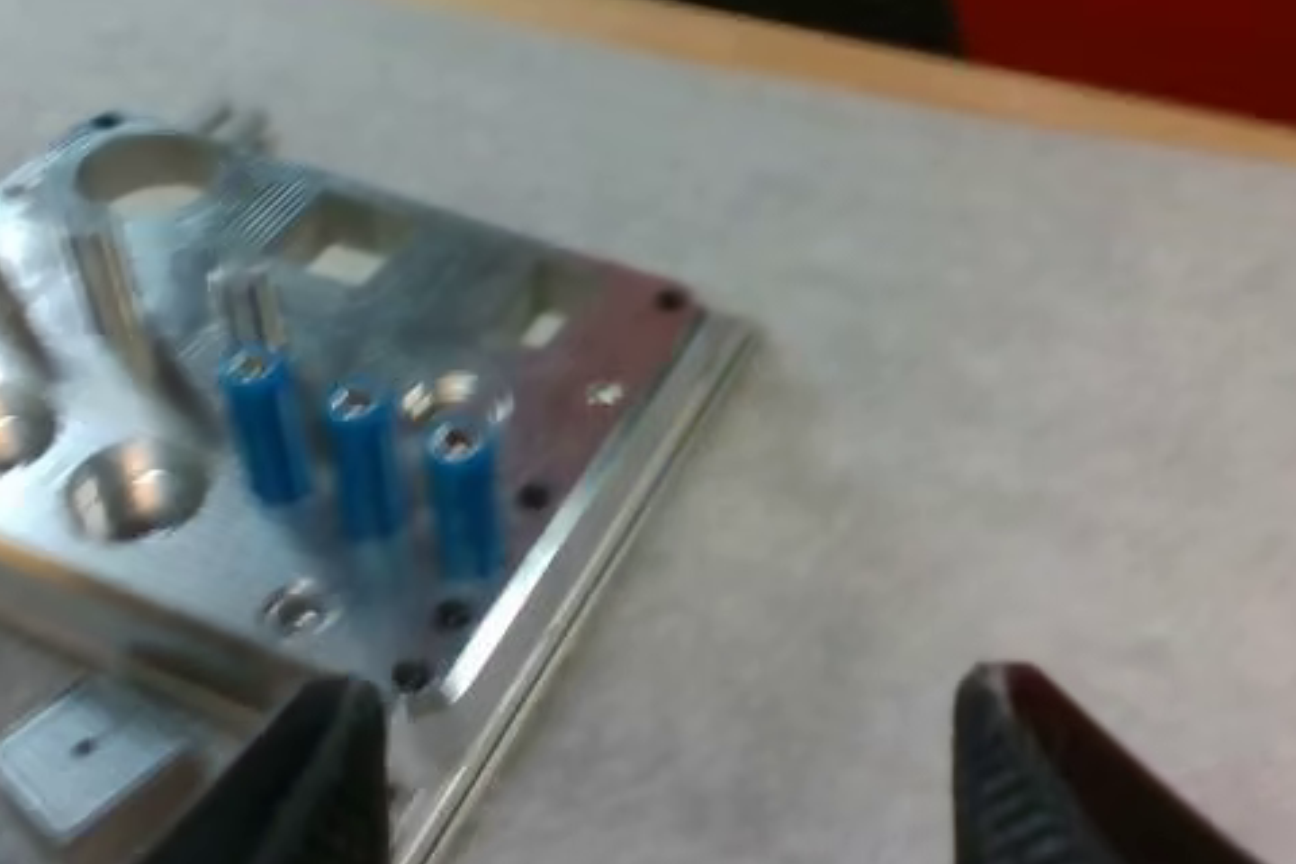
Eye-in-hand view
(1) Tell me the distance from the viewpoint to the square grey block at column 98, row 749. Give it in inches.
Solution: It's roughly 17.1 inches from the lens.
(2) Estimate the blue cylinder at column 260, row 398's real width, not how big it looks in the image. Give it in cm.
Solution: It's about 1.9 centimeters across.
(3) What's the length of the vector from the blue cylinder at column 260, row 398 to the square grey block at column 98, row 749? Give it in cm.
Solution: Approximately 10.1 centimeters.
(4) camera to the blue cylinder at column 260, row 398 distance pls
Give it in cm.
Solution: About 43.2 centimeters.
